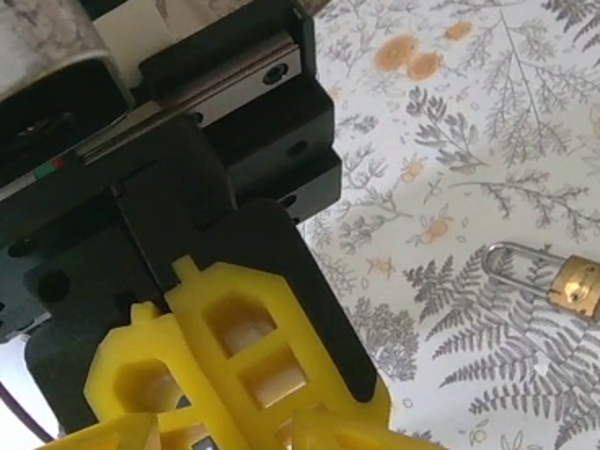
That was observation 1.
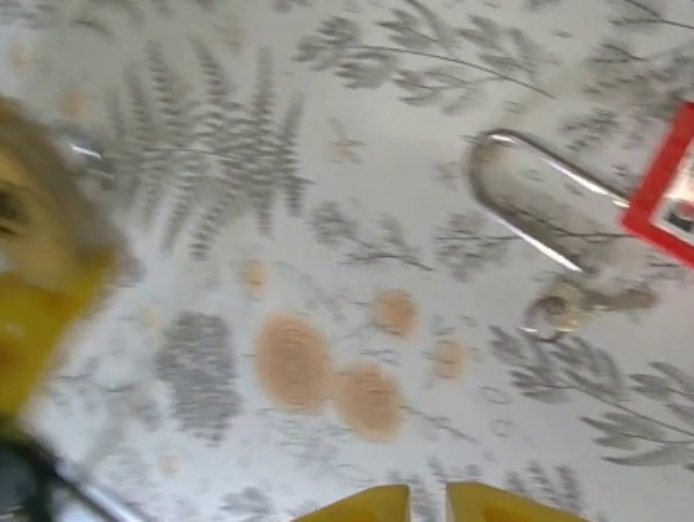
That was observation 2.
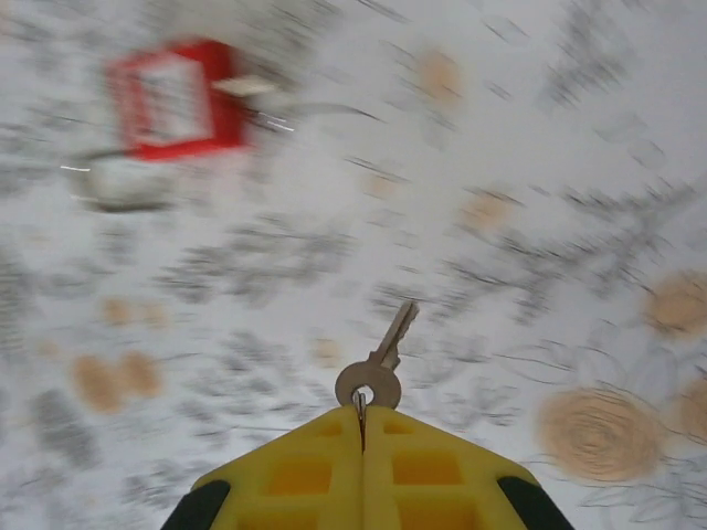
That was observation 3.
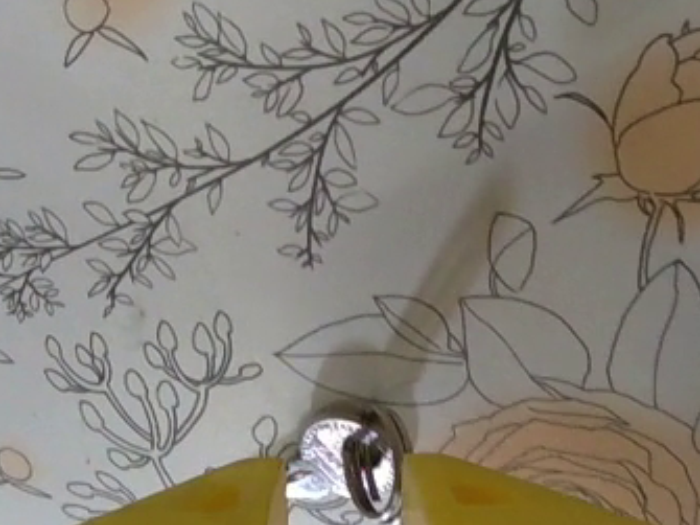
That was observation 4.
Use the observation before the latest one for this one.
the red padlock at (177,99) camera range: 15.8 centimeters
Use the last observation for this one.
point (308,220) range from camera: 10.3 centimeters
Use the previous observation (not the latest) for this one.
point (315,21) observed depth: 15.2 centimeters
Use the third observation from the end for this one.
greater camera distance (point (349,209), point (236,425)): point (236,425)
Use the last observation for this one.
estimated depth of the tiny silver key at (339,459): 11.8 centimeters
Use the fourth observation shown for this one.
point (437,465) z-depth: 8.7 centimeters
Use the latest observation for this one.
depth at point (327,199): 10.1 centimeters
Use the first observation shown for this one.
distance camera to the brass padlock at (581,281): 35.1 centimeters
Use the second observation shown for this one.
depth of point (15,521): 43.1 centimeters
